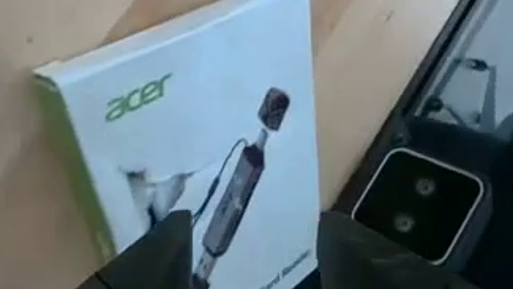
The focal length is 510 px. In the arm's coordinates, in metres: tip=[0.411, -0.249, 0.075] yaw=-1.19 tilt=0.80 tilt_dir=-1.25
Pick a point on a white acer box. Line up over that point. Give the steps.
White acer box: at (180, 108)
Going straight down, the gripper lands at: (146, 178)
Gap right in the image ≈ 0.012 m
Gap up in the image ≈ 0.017 m
Image right, in the arm's axes = (cos(yaw), sin(yaw)) = (cos(-1.19), sin(-1.19)) = (0.372, -0.928)
Image up, in the arm's axes = (-sin(yaw), cos(yaw)) = (0.928, 0.372)
Move = gap right × image right + gap up × image up = 0.012 × (0.372, -0.928) + 0.017 × (0.928, 0.372) = (0.020, -0.005) m
Goal = tip + move = (0.411, -0.249) + (0.020, -0.005) = (0.431, -0.254) m
Length of the move = √(0.020² + (-0.005)²) = 0.021 m
Lined up before the move (within 0.02 m)? 0.021 ≥ 0.02, so no
